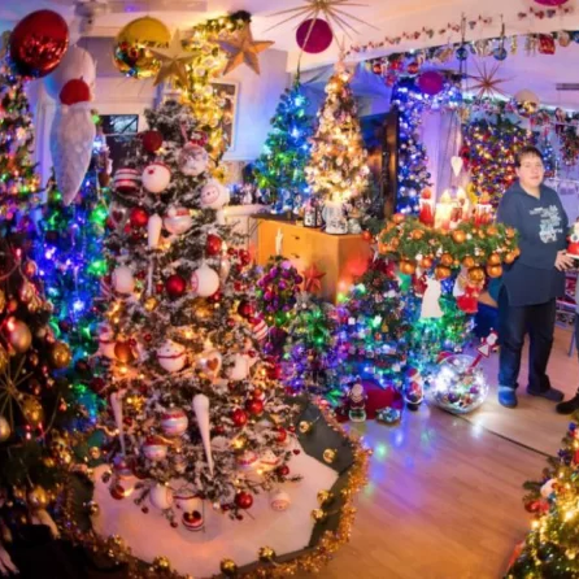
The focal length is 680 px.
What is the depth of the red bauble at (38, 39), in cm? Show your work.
Edge pixels: (39, 9), (39, 77)
Physical size ≈ 29.4 cm
Apparent size = 77 - 9 = 68 px
Distance = focal length · physical size / apparent size = 680 · 29.4 / 68 = 294.0 cm
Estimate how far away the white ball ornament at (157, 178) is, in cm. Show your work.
Edge pixels: (156, 163), (156, 193)
Physical size ≈ 12.1 cm
Apparent size = 193 - 163 = 30 px
Distance = focal length · physical size / apparent size = 680 · 12.1 / 30 = 274.3 cm
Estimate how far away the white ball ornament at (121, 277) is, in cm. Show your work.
Edge pixels: (123, 265), (123, 294)
Physical size ≈ 11.7 cm
Apparent size = 294 - 265 = 29 px
Distance = focal length · physical size / apparent size = 680 · 11.7 / 29 = 274.3 cm
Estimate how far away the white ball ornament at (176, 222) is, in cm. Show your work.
Edge pixels: (163, 221), (192, 221)
Physical size ≈ 11.8 cm
Apparent size = 192 - 163 = 29 px
Distance = focal length · physical size / apparent size = 680 · 11.8 / 29 = 276.7 cm
